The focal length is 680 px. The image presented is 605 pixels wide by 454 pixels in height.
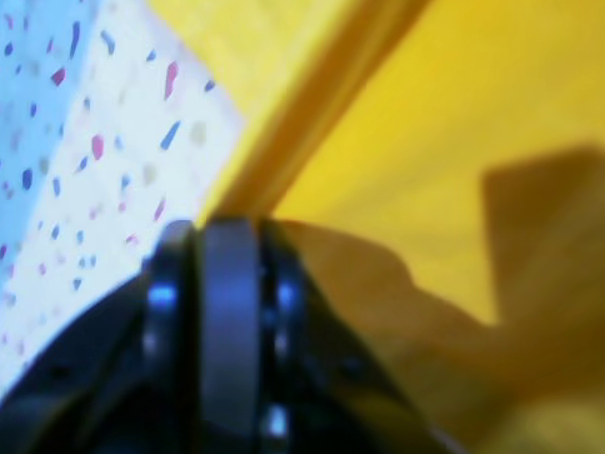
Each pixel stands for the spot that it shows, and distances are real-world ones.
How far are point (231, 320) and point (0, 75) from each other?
38.9 cm

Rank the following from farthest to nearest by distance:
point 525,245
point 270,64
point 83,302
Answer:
point 83,302 > point 270,64 > point 525,245

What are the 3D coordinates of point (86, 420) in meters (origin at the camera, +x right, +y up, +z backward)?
(-0.026, -0.023, -0.078)

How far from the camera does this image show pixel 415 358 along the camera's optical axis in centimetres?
18.8

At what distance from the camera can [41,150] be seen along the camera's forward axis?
1.255ft

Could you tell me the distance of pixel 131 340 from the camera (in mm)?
94

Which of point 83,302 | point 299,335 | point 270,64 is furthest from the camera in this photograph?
point 83,302

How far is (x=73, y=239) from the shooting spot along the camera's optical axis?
1.157 ft

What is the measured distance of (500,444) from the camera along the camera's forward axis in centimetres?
17.8

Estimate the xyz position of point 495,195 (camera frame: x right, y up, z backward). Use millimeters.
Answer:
(48, 7, -183)

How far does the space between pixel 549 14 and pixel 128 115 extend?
197mm

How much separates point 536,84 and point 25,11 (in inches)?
12.78

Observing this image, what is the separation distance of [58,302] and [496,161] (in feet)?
0.863

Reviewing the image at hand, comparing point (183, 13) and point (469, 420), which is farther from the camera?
point (183, 13)

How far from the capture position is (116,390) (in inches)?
3.31

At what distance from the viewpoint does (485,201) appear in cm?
18.5

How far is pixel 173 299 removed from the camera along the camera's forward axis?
95mm

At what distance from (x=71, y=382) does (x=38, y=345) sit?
1.075 ft

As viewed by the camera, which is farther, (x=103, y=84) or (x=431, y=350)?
(x=103, y=84)

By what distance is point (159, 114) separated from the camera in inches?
11.75

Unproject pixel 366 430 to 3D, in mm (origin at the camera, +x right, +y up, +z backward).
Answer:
(7, -23, -76)

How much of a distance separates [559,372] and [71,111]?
28.1 centimetres
